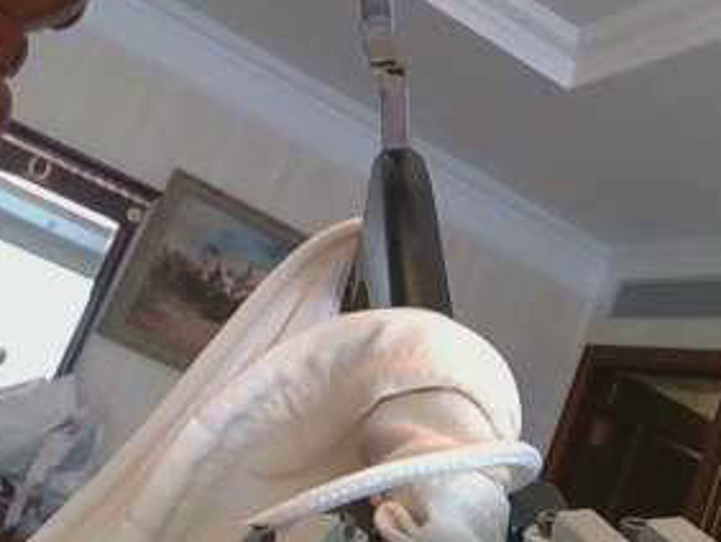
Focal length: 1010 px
<question>Determine whether the spot at <47, 210> is positioned at a distance of less than 5m from the camera. Answer in JSON.</question>
<answer>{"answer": true}</answer>
<question>Is the spot at <668, 346> less than 2m from the camera? Answer in JSON.</question>
<answer>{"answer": false}</answer>
<question>From this vantage point, how far off is the spot at <141, 221> in metres? Answer in JSON.</question>
<answer>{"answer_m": 3.28}</answer>
